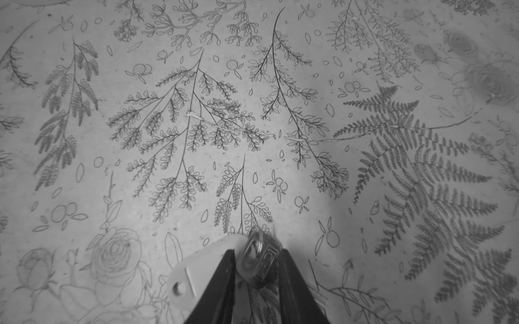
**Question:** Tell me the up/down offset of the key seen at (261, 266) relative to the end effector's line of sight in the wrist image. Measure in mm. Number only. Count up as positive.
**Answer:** -4

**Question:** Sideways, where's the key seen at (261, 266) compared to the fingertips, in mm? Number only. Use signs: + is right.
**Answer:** 4

